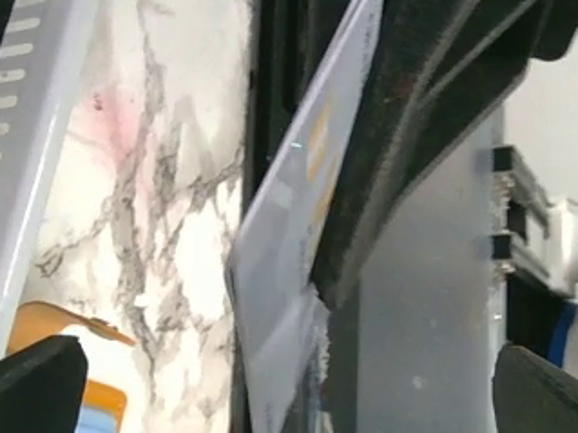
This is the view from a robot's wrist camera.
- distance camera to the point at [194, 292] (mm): 335
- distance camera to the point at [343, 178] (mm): 122
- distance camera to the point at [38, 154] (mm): 210
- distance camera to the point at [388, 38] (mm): 117
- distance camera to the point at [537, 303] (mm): 1074
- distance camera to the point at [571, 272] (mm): 1090
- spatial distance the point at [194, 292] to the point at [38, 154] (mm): 139
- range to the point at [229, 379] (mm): 356
